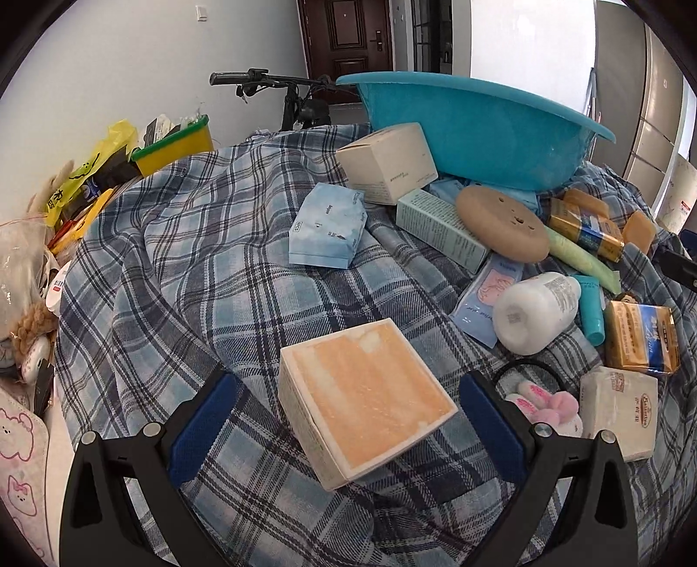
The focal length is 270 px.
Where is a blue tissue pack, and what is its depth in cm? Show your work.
Location: (327, 231)
Edges: (294, 220), (361, 235)
Apparent size = sqrt((361 - 294)^2 + (235 - 220)^2) = 69 px
Actual size: about 4.7 cm
Distance from the camera = focal length * actual size / apparent size = 270 * 4.7 / 69 = 18.4 cm
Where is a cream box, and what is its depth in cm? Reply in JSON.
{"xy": [386, 164], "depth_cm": 18.9}
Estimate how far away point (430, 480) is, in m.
0.09
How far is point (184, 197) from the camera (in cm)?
30.5
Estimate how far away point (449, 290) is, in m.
0.17
